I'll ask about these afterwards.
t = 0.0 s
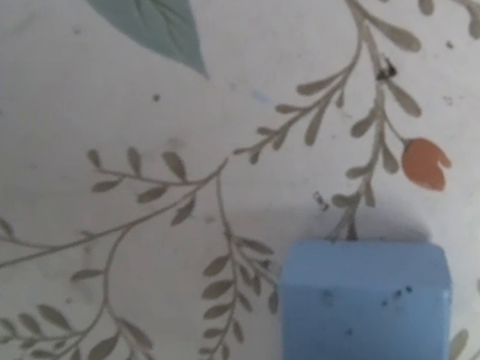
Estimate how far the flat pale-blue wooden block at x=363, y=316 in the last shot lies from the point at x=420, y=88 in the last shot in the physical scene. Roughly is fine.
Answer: 0.04 metres.
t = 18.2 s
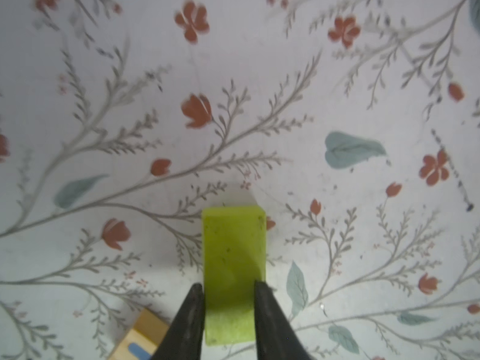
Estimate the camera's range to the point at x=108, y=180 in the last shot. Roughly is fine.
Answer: 0.10 metres.
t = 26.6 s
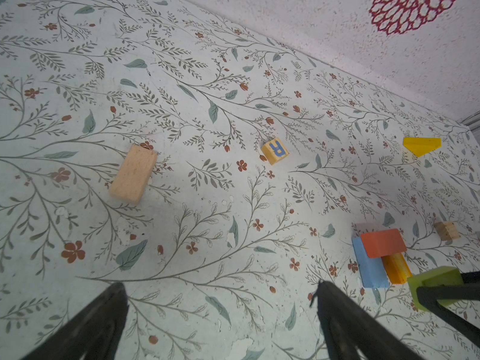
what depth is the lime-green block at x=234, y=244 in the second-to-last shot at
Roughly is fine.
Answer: 0.09 metres.
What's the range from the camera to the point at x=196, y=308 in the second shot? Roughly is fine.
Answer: 0.08 metres.
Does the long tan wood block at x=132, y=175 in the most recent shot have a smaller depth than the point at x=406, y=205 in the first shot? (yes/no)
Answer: No.
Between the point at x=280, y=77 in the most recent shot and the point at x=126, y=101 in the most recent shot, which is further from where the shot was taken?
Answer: The point at x=280, y=77 in the most recent shot.
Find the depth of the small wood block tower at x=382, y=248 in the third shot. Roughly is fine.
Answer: 0.28 metres.
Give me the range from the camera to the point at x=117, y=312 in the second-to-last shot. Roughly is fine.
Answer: 0.11 metres.
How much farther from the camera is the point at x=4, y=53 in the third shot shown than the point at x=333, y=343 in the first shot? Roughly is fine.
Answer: 0.14 metres.
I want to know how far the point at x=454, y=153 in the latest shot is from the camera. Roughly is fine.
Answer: 0.55 metres.
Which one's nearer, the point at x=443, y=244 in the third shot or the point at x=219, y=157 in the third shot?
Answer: The point at x=219, y=157 in the third shot.
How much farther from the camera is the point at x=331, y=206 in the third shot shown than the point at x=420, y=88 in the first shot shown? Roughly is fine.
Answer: 0.24 metres.
